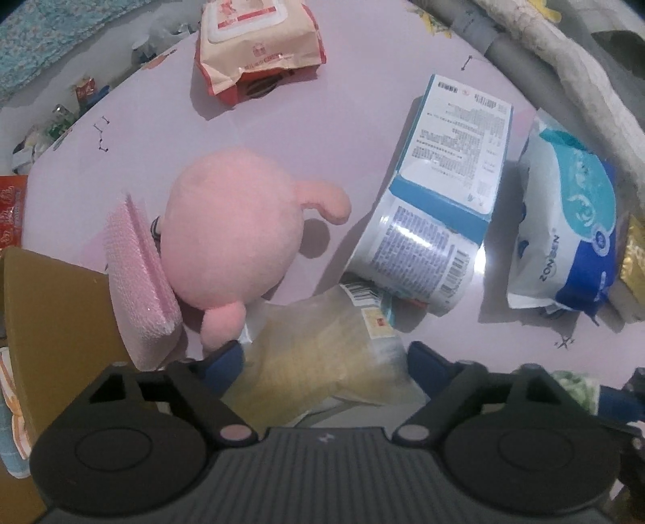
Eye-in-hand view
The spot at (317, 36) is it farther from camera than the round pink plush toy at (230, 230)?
Yes
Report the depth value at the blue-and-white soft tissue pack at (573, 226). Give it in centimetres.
12.8 centimetres
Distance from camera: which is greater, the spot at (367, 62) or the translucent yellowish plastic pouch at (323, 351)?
The spot at (367, 62)
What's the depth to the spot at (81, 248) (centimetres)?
22.0 centimetres
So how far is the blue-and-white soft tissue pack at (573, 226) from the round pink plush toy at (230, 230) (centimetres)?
18.5 centimetres
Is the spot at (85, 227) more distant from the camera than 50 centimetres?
No
